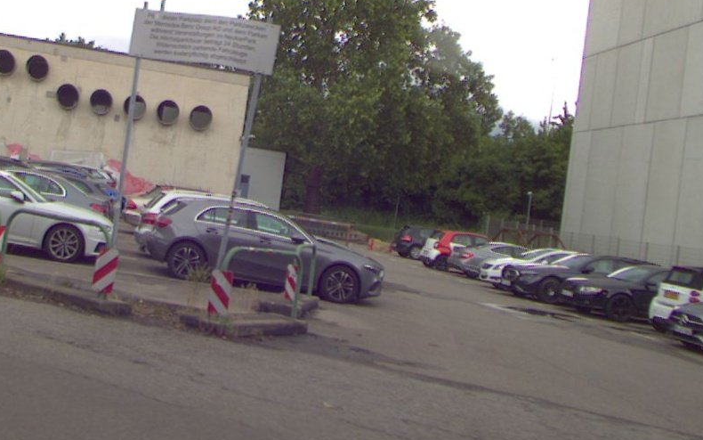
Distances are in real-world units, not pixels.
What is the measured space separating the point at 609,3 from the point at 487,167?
22.1 m

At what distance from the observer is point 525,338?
612 inches

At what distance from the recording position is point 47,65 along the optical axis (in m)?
37.1

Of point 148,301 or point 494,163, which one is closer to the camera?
point 148,301

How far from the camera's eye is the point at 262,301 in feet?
45.3

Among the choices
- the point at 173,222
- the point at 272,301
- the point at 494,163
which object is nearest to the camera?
the point at 272,301

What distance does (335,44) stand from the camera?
5108 centimetres

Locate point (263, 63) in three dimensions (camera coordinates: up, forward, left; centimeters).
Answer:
(175, 1020, 103)

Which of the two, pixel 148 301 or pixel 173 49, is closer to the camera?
pixel 173 49

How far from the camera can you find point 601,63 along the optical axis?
5349 centimetres

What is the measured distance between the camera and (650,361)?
15498 mm

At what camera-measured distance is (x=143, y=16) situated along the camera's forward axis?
10221 millimetres

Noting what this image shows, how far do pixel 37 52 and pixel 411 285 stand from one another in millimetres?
22510

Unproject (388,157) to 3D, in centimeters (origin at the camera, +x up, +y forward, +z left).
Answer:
(416, 6165, -238)

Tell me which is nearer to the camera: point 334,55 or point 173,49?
point 173,49

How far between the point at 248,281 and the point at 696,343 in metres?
8.43

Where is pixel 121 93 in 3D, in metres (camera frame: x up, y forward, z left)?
(5.42, 38.12, 10.28)

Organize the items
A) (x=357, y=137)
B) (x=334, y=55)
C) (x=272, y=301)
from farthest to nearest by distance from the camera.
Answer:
1. (x=334, y=55)
2. (x=357, y=137)
3. (x=272, y=301)

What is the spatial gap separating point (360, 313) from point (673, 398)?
4714mm

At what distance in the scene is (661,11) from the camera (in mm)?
47811

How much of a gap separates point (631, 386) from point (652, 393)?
38cm

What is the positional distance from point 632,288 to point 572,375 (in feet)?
36.5

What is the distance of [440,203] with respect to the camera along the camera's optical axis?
2946 inches
